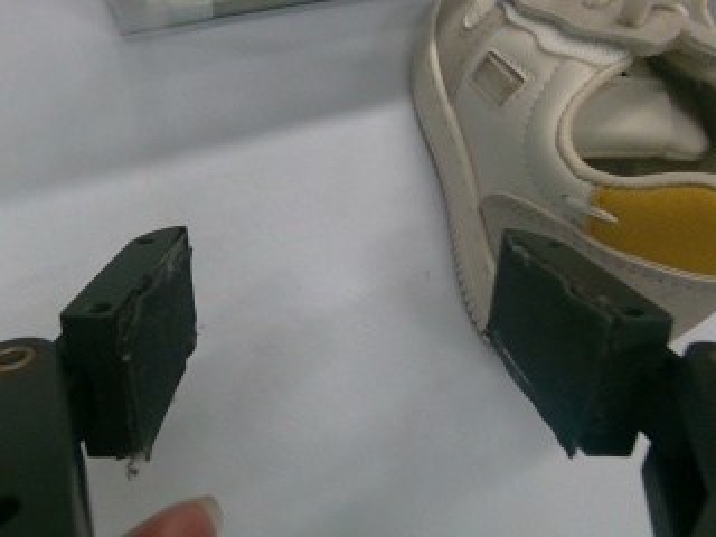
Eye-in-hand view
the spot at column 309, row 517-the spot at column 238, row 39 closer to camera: The spot at column 309, row 517
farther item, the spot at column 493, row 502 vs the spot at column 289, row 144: The spot at column 289, row 144
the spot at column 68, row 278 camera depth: 128 mm
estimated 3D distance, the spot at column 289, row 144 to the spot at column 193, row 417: 96 mm
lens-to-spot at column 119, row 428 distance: 72 mm
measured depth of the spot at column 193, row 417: 122 mm
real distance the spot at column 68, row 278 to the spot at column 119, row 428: 75 mm
